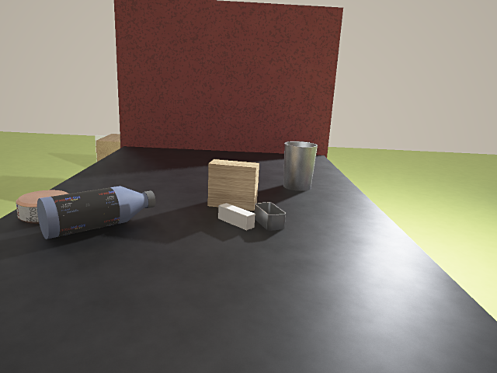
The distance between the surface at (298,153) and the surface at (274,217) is 263 mm.
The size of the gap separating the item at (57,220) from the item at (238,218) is 112 mm.
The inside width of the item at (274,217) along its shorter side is 32 mm.
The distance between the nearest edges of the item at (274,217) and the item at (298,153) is 193 mm.
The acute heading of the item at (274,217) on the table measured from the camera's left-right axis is 68 degrees.
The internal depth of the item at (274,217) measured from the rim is 27 mm.
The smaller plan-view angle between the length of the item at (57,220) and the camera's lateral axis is 41 degrees.
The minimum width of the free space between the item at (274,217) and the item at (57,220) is 178 mm.
